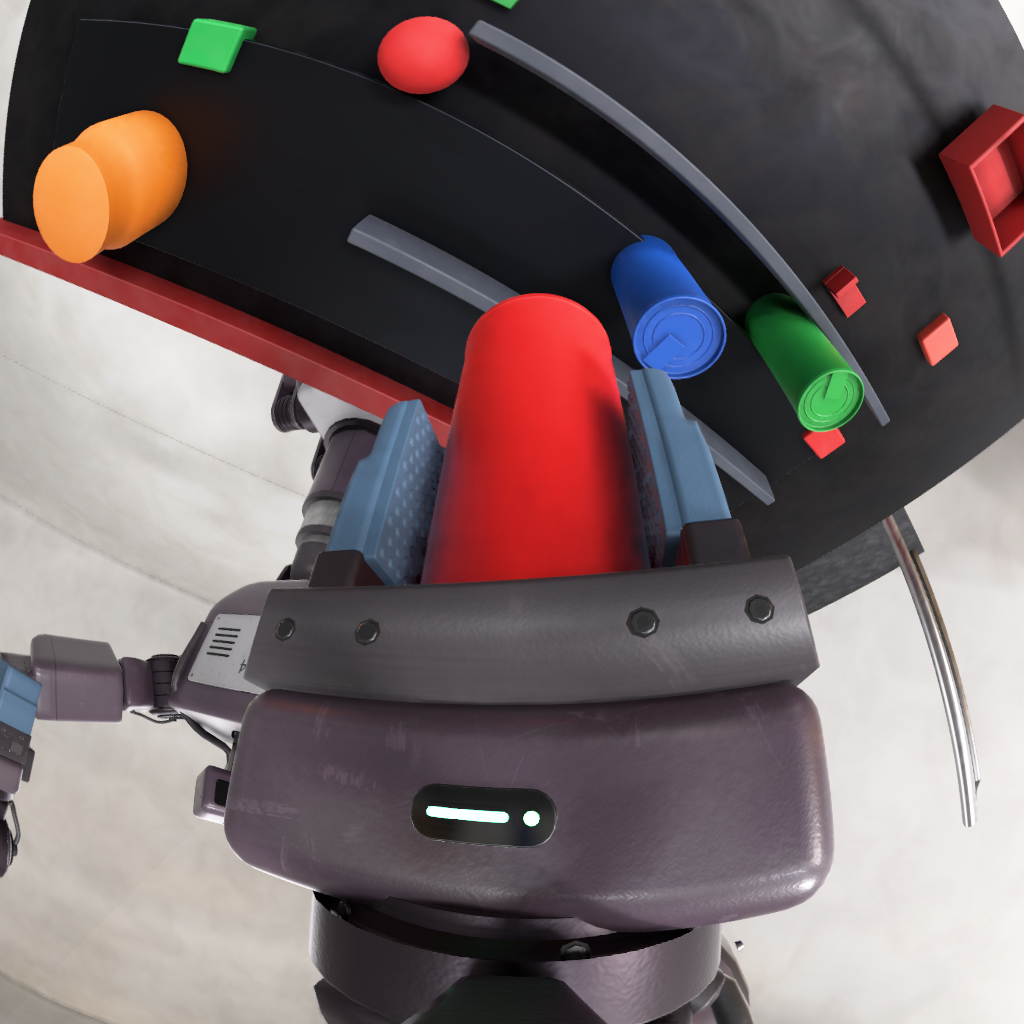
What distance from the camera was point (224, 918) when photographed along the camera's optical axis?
78.24 inches

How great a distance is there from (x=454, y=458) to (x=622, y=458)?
1.66 inches

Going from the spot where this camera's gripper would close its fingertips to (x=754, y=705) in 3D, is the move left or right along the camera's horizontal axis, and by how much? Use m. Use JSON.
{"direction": "right", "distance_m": 0.026}

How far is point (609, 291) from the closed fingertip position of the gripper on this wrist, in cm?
24.8

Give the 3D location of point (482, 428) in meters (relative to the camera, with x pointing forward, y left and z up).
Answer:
(0.110, 0.007, 0.021)

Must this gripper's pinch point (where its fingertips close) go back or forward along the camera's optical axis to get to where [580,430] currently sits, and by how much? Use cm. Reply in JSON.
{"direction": "back", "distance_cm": 2.4}

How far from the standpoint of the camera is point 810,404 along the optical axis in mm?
265

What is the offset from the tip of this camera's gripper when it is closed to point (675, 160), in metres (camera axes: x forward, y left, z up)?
(0.072, -0.092, 0.189)

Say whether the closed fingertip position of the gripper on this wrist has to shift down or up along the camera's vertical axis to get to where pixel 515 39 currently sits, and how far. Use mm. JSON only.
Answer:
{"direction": "up", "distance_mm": 236}

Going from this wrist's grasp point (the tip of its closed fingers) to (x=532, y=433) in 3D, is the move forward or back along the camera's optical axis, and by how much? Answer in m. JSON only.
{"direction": "back", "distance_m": 0.027}

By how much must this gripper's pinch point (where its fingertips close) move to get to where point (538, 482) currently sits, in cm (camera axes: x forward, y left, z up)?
(-3.6, 0.1, -1.7)

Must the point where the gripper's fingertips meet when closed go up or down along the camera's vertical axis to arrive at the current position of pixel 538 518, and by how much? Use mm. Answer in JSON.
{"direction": "down", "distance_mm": 24}

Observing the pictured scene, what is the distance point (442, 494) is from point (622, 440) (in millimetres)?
49

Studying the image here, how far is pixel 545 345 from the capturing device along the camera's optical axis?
0.415 ft

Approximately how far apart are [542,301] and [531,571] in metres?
0.107

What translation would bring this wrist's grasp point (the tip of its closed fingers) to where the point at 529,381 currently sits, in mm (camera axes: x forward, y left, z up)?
(-14, 1, 12)

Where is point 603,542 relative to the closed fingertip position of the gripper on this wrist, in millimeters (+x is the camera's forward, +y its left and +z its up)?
(-42, -12, -29)

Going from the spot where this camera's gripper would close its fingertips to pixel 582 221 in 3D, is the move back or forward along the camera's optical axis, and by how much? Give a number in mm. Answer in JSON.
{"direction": "forward", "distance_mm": 143}

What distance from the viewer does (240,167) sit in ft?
0.734

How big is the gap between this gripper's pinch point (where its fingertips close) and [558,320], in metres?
0.042
